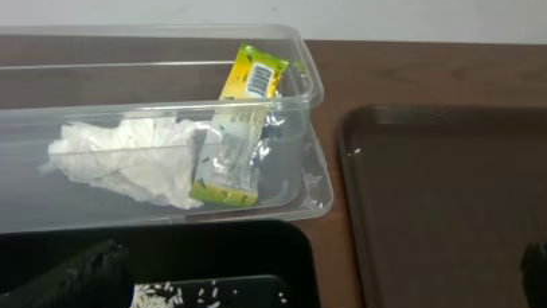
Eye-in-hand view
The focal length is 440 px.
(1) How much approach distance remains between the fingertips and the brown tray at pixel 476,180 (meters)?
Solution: 0.240 meters
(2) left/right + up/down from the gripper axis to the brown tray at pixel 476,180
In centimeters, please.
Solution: right by 13.0 centimeters / down by 15.0 centimeters
